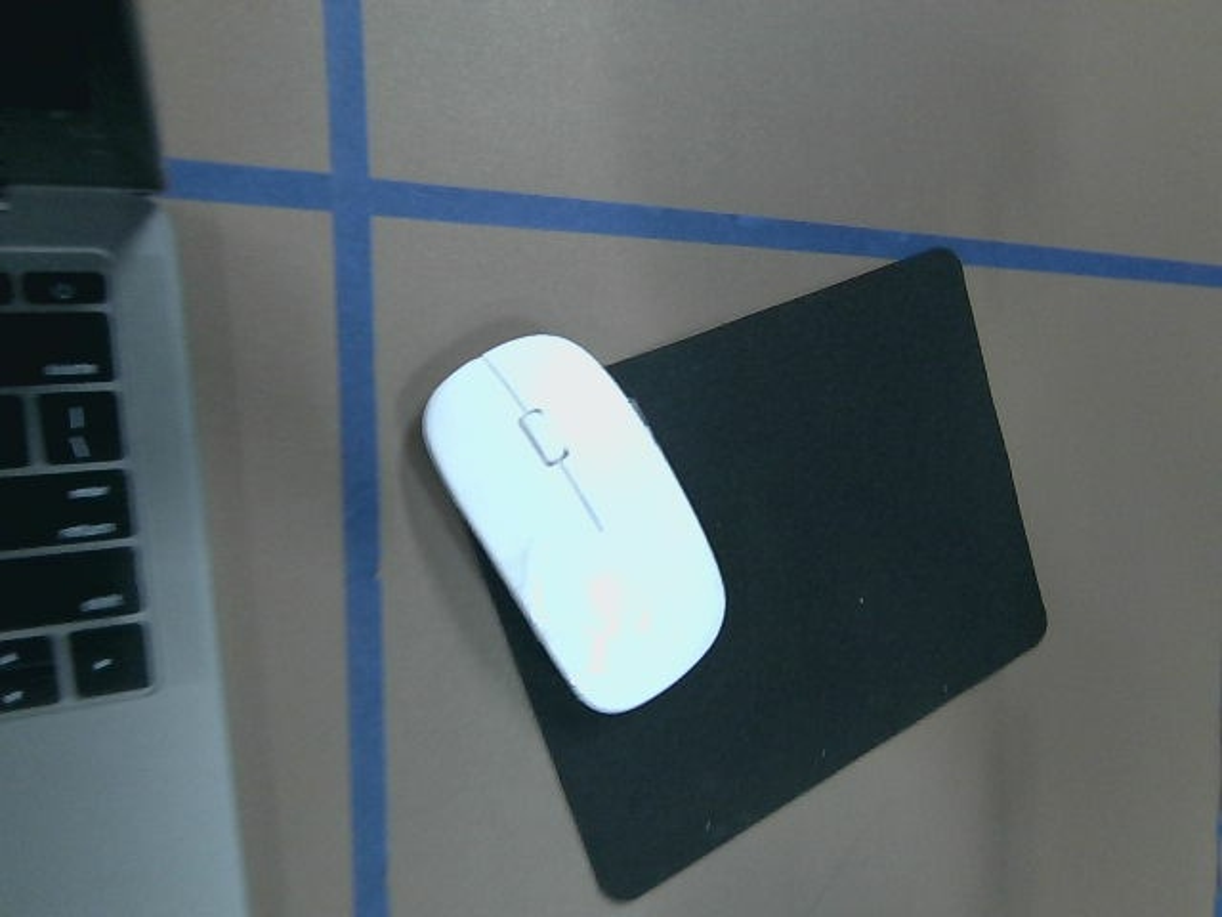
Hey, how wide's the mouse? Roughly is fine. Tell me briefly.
Edge to edge, the mouse spans 6 cm.
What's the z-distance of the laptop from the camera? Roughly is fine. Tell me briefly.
In this image, the depth of the laptop is roughly 21 cm.
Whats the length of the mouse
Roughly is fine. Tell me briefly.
Measured along its longest side, the mouse is about 11 cm.
